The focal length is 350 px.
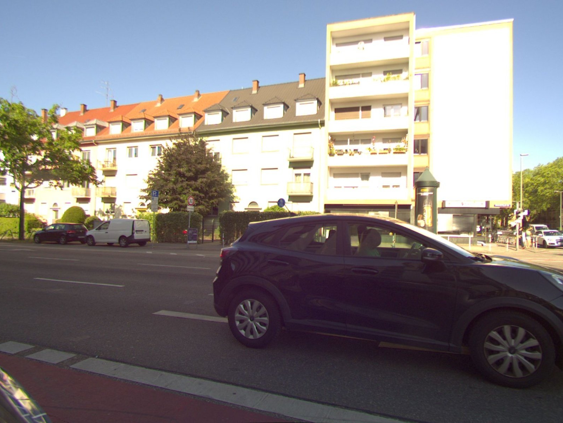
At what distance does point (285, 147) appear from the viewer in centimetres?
3167

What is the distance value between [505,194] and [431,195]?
9598 millimetres

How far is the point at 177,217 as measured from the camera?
2668 centimetres

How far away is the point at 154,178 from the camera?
3240 centimetres

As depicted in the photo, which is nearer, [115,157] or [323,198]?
[323,198]

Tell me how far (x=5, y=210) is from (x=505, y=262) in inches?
2042

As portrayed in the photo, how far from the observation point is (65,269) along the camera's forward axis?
10900mm

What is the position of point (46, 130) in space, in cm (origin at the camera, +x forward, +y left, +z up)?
(2784, 1833, 618)

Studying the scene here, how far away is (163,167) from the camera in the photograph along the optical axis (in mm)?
30847

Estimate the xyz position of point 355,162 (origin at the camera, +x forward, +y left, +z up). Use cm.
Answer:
(2866, -606, 389)

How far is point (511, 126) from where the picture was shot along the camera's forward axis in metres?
28.0

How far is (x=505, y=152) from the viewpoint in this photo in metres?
28.0

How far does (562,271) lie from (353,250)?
77.4 inches

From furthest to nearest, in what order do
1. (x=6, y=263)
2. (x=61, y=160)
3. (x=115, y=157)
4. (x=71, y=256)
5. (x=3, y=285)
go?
(x=115, y=157)
(x=61, y=160)
(x=71, y=256)
(x=6, y=263)
(x=3, y=285)

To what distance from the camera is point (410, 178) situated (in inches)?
1075

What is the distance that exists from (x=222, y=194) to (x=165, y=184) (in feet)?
19.6

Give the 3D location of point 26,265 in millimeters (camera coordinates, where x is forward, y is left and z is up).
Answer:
(11915, 8506, -1763)

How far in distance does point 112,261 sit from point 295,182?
20.0m

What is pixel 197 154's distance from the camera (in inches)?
1223

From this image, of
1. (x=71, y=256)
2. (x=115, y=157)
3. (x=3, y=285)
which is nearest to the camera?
(x=3, y=285)

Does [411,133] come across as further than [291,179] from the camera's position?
No

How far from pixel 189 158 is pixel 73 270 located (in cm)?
1934
